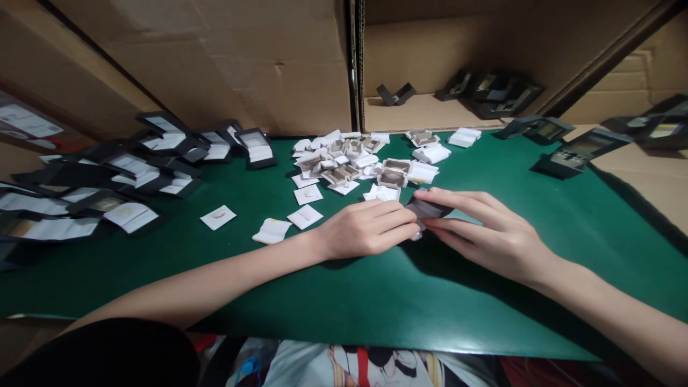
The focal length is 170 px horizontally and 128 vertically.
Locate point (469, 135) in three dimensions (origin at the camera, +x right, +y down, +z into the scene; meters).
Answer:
(0.245, -0.157, 0.342)

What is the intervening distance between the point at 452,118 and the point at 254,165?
1.447 metres

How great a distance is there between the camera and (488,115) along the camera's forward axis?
375 mm

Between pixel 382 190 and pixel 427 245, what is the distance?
123 millimetres

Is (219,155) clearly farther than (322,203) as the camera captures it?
Yes

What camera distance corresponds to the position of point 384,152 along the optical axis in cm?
33.6

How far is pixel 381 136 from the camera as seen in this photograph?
368mm

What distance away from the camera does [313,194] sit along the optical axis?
0.920 feet

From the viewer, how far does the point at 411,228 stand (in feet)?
0.566

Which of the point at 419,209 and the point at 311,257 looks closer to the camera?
the point at 311,257

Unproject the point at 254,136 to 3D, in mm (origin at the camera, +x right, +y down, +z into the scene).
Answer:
(-176, -142, 318)

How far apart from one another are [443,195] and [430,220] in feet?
0.143

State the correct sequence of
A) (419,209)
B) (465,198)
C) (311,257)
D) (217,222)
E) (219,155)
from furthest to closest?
(219,155)
(217,222)
(419,209)
(311,257)
(465,198)

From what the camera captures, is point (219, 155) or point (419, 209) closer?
point (419, 209)

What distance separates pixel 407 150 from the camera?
1.122 feet

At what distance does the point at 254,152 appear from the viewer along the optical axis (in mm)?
328

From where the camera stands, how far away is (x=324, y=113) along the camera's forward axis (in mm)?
329

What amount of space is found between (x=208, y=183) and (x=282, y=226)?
20.4 centimetres

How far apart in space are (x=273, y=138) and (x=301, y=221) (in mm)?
287

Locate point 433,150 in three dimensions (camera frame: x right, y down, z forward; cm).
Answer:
(15.6, -10.5, 30.9)

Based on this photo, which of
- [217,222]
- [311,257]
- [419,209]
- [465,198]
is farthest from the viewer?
[217,222]

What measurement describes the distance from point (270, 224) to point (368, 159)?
0.212 m

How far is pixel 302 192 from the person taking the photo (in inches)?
11.20
